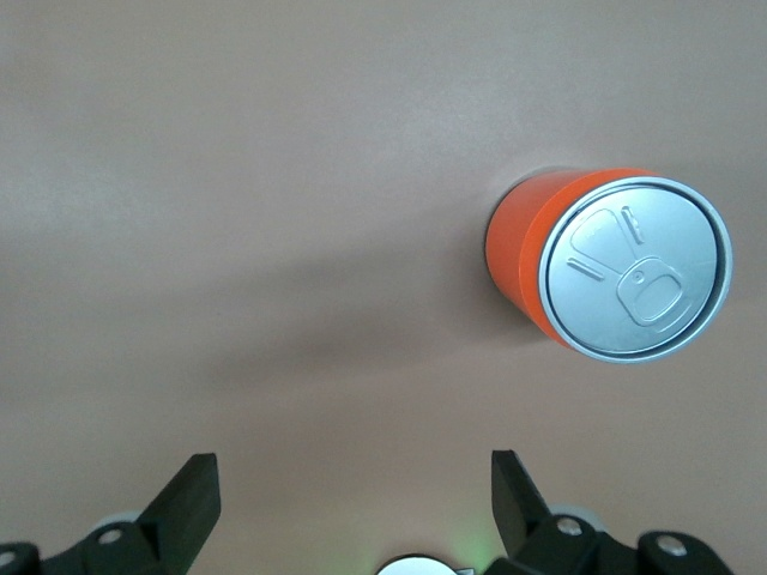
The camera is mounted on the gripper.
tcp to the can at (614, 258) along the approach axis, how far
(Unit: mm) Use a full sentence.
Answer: Depth-wise, along the approach, the can at (614, 258) lies in front of the fingers by 237 mm.
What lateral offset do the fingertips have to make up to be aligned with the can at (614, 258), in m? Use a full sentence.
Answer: To be in line with the can at (614, 258), the fingertips should slide 0.21 m to the right.
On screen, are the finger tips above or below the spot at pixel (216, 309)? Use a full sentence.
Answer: The finger tips appear below the spot at pixel (216, 309) in the camera image.
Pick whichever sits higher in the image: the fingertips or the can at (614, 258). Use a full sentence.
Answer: In the image, the can at (614, 258) appears higher than the fingertips.
